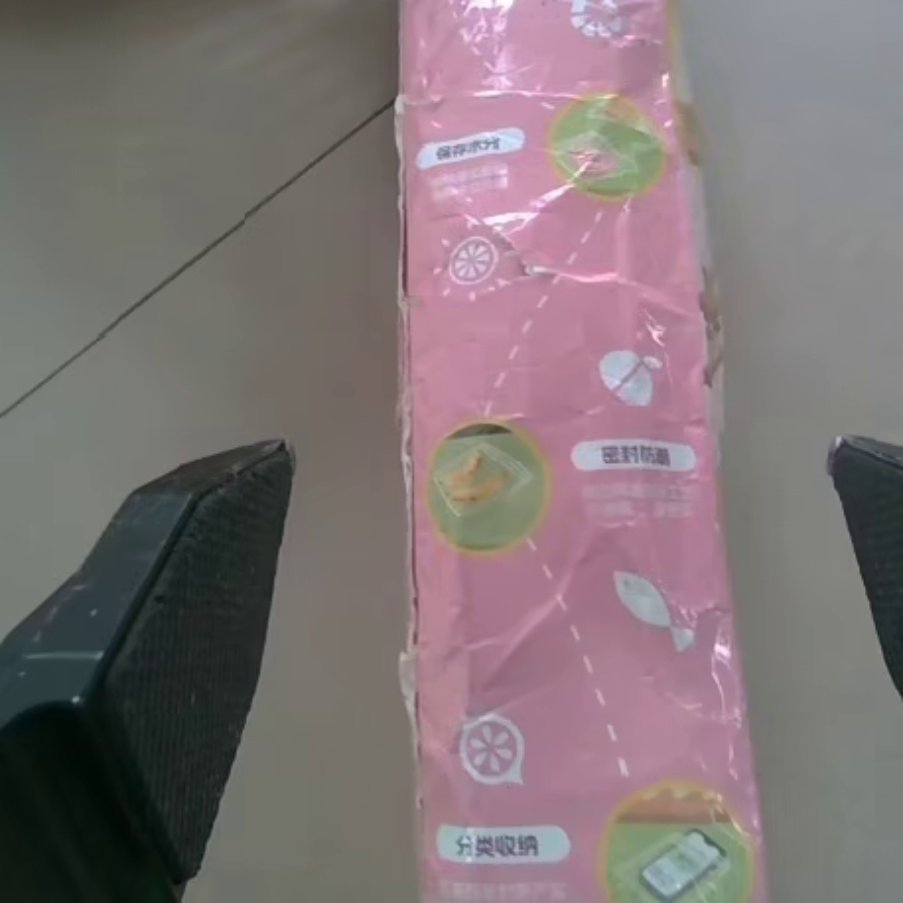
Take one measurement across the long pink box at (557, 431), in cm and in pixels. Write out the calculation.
Actual span ≈ 5.5 cm
Edges: (403, 445), (719, 417)
Span in the image = √((719 − 403)² + (445 − 417)²) = 317 px
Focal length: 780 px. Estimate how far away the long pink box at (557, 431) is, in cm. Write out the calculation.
Depth = focal length × actual span ÷ span in the image = 780 × 5.5 ÷ 317 = 13.5 cm
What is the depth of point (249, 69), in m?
0.22
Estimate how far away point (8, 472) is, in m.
0.18
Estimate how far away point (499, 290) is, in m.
0.14
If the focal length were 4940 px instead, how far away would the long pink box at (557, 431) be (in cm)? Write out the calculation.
Depth = focal length × actual span ÷ span in the image = 4940 × 5.5 ÷ 317 = 85.7 cm
